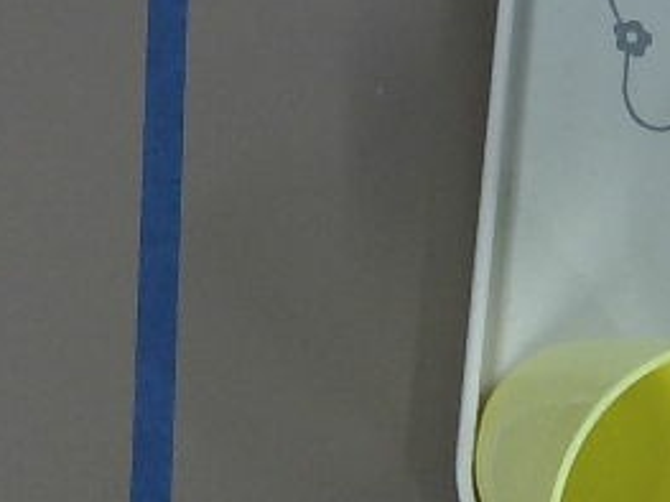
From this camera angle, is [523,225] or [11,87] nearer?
[11,87]

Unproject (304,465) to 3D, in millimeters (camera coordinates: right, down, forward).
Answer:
(-8, 53, 301)

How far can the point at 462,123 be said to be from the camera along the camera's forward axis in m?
0.306

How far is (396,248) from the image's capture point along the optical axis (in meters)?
0.304

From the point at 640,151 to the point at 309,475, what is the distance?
120 millimetres

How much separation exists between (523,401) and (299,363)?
57 mm

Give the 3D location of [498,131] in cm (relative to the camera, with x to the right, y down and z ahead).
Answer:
(4.1, -3.0, 29.7)

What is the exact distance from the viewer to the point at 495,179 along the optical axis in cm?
29.8

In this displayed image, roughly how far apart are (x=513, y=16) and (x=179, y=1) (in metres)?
0.084

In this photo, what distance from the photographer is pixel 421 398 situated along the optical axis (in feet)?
1.003

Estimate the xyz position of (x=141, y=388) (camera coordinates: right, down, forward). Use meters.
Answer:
(-0.047, 0.033, 0.294)

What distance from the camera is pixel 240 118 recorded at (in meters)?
0.296

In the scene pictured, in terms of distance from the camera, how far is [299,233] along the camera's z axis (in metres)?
0.299

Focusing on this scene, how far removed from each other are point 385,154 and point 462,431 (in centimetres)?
7.1

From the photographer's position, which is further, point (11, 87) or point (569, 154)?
point (569, 154)

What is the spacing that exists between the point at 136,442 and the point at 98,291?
0.124 ft

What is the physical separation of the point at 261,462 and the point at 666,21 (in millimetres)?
156

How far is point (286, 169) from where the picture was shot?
299mm

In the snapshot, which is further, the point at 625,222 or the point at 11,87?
the point at 625,222

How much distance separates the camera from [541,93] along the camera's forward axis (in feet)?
1.008

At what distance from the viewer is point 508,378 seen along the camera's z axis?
301 mm
